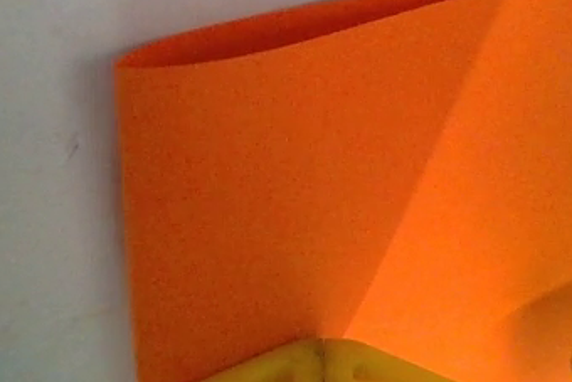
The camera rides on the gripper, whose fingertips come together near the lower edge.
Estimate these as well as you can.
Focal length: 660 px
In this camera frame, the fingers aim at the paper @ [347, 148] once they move up.
